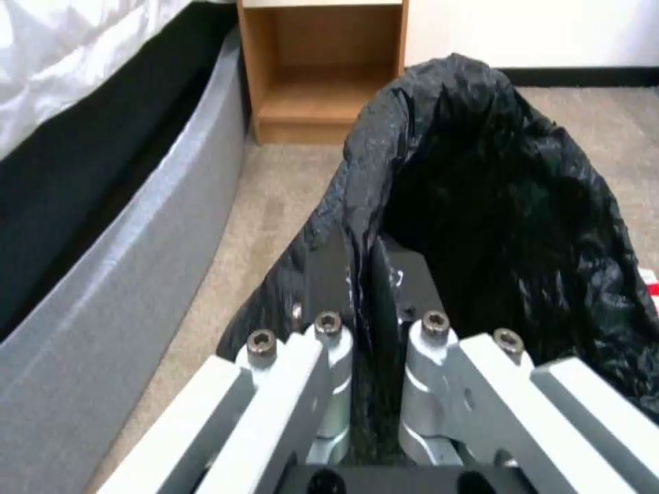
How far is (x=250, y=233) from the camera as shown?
2.450 ft

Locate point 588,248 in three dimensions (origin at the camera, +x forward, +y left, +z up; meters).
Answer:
(0.204, -0.160, 0.000)

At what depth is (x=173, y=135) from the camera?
61.9cm

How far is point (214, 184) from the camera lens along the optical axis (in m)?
0.689

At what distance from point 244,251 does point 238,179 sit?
0.200 meters

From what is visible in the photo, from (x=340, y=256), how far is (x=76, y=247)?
0.457m

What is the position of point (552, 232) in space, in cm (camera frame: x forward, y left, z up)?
(21.2, -14.2, 0.7)

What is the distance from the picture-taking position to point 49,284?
0.403 meters

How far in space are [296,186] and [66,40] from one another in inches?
20.68

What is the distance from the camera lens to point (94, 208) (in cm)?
45.1

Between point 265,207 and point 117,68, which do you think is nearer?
point 117,68

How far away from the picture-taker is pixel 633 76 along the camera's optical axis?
106.3 cm

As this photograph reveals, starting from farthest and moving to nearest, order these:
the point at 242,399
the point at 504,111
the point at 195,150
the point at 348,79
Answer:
the point at 348,79
the point at 195,150
the point at 504,111
the point at 242,399

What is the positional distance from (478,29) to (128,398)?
1.164 meters

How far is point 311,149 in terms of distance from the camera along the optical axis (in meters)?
0.940

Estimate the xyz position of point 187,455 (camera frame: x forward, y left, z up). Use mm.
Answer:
(65, 27, -30)

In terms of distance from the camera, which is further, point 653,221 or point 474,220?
point 653,221

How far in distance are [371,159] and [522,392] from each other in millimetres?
94

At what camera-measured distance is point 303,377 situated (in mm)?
76

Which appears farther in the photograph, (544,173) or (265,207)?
(265,207)

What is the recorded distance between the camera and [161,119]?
0.583 metres

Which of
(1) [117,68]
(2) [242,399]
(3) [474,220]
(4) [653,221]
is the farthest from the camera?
(4) [653,221]

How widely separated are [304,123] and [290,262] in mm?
825
